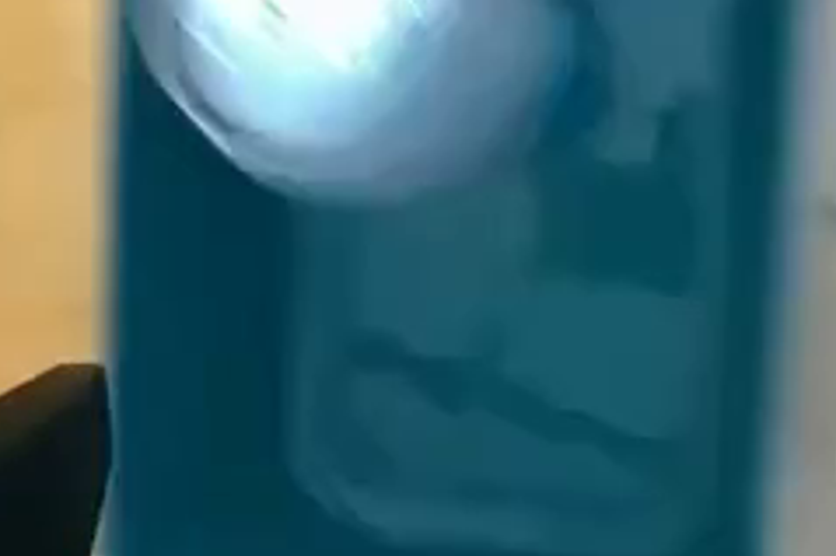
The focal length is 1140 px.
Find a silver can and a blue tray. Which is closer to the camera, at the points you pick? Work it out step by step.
Silver can: at (344, 8), depth ≈ 17.5 cm
Blue tray: at (445, 379), depth ≈ 30.2 cm
Depths: 17.5 < 30.2
Closer: silver can
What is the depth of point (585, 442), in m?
0.29
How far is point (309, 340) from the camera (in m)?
0.30
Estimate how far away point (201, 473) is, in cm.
25.6
